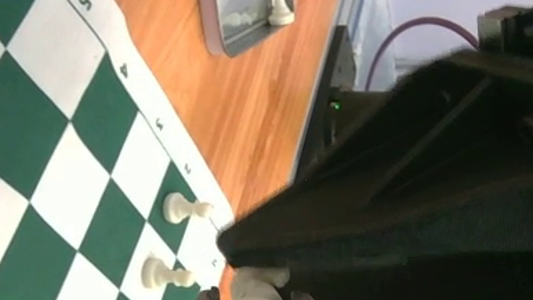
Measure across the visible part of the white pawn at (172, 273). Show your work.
True span: about 2.5 cm
Opposite edges: (141, 273), (192, 273)
Apparent span = 192 - 141 = 51 px
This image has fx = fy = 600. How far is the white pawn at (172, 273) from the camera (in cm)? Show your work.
Depth = focal length * true span / apparent span = 600 * 2.5 / 51 = 29.4 cm
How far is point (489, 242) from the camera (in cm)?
12.6
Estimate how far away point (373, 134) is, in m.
0.16
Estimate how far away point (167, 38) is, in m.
0.30
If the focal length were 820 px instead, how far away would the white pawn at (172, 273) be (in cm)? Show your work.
Depth = focal length * true span / apparent span = 820 * 2.5 / 51 = 40.2 cm
